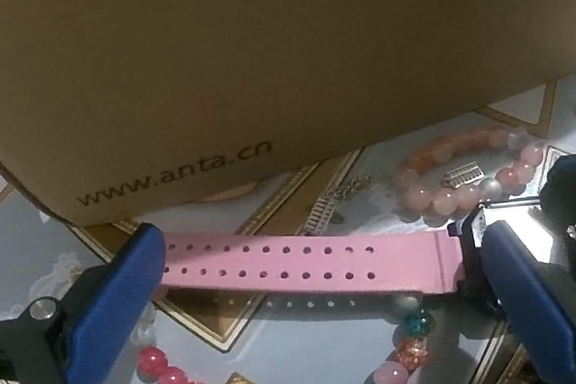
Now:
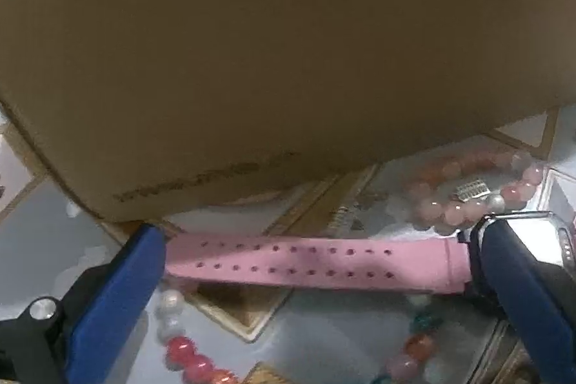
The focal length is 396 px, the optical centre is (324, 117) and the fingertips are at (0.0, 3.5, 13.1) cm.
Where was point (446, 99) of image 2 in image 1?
[429, 76]
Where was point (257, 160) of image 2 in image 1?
[226, 152]
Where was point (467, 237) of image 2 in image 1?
[459, 230]
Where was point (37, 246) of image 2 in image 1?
[12, 255]
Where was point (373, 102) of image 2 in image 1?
[345, 83]
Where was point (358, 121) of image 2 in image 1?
[331, 105]
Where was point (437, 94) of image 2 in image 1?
[419, 71]
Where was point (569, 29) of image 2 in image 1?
out of view
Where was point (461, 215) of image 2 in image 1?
[453, 203]
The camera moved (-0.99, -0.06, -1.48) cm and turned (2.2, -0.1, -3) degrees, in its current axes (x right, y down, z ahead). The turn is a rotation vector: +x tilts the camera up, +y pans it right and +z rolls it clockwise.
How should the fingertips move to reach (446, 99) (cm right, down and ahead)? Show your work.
In image 1: (429, 76)
Lens distortion: small
Corrected for the turn = (429, 76) rotated by (-2.2, 0.1, 3) degrees = (431, 97)
Shift in x = 431 - 446 = -15 px
Pixels from centre = 431 - 324 = 107 px
Depth = (focal length * move right - pixels from centre * move ahead) / shift = (396 * (-0.99) - 107 * (-1.48)) / (-15) = (-392.04 - (-158.36)) / (-15) = -233.68 / (-15) = 15.6 cm
Right of the camera = (x - centre x) * depth / focal length = (446 - 324) * 15.6 / 396 = 4.8 cm
Down from the camera = (y - centre y) * depth / focal length = (99 - 117) * 15.6 / 396 = -0.7 cm
Offset = (right, down, depth) - fingertips = (4.8, -0.7, 15.6) - (0.0, 3.5, 13.1) = (4.8, -4.2, 2.5) cm
If I closed now, would that point be between the fingertips? no
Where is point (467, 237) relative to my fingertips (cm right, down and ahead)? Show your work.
In image 1: (459, 230)
Lens distortion: too large to triangulate
Depth ~ 13.8 cm
Right of the camera ~ 5.4 cm
Down from the camera ~ 4.5 cm
Offset = (right, down, depth) - fingertips = (5.4, 4.5, 13.8) - (0.0, 3.5, 13.1) = (5.4, 1.0, 0.7) cm
If I closed now, would that point be between the fingertips? no
